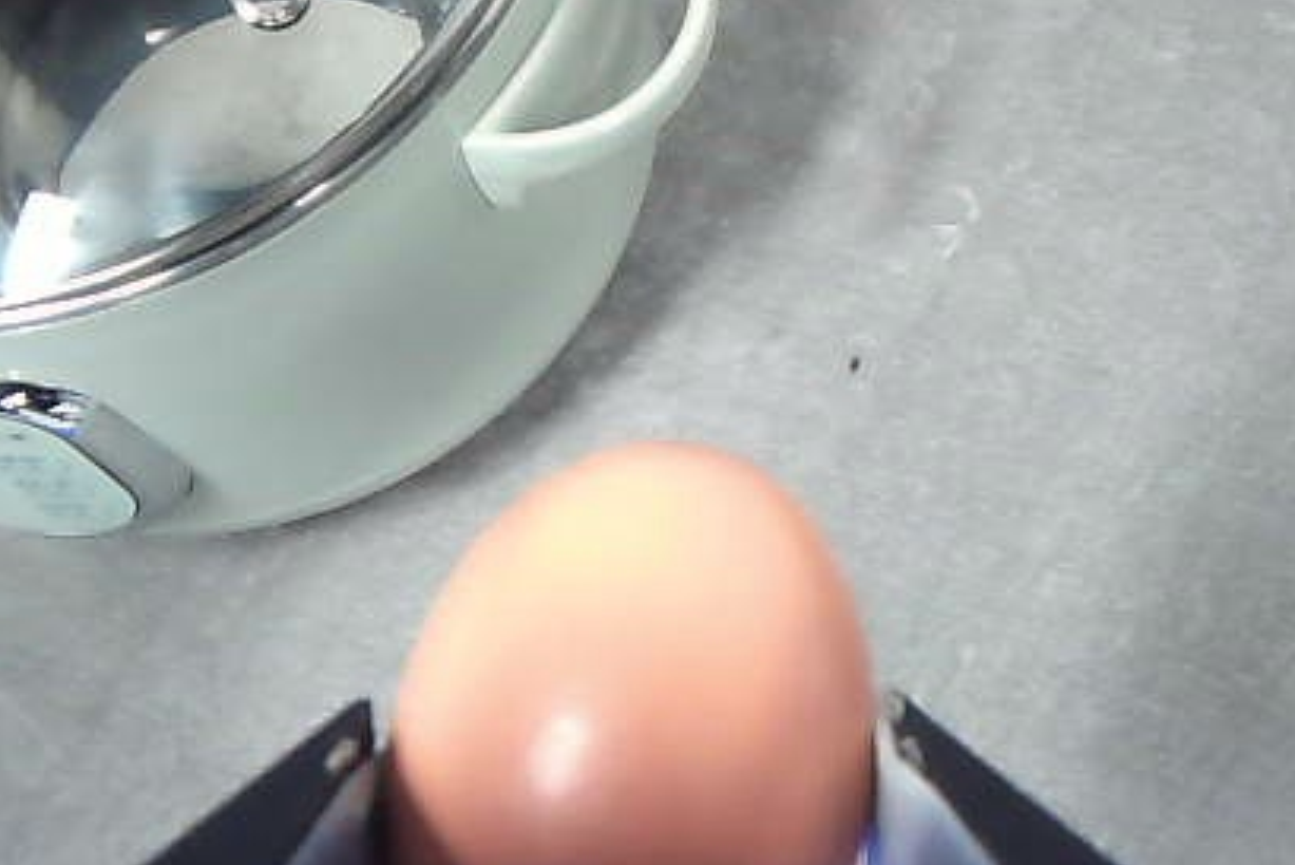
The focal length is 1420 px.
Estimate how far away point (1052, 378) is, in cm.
38.0
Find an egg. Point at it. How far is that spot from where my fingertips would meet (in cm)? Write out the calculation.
Where the fingertips would meet: at (625, 736), depth ≈ 13.4 cm
Egg: at (634, 768), depth ≈ 10.6 cm
Ahead = object depth - fingertip depth = 10.6 - 13.4 = -2.8 cm
Right of the fingertips ≈ 0.1 cm
Down from the fingertips ≈ -0.3 cm
Distance = sqrt(ahead^2 + right^2 + down^2) = sqrt((-2.8)^2 + 0.1^2 + (-0.3)^2) = 2.8 cm
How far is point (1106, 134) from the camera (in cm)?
40.5
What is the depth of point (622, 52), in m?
0.330
